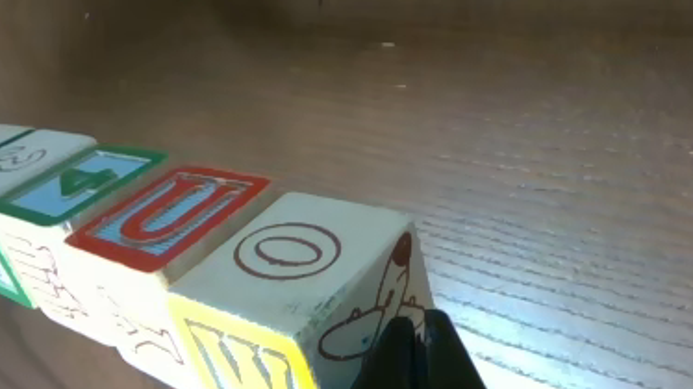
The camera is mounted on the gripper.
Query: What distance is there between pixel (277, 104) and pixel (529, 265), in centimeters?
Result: About 12.5 cm, straight-line.
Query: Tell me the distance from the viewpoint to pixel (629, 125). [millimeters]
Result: Maybe 194 mm.
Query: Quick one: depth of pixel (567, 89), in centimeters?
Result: Close to 20.3 cm.
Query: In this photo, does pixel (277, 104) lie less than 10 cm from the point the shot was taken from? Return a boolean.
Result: False
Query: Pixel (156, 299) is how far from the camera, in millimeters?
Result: About 103 mm from the camera.
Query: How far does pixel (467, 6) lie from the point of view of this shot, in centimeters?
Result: The depth is 21.8 cm.
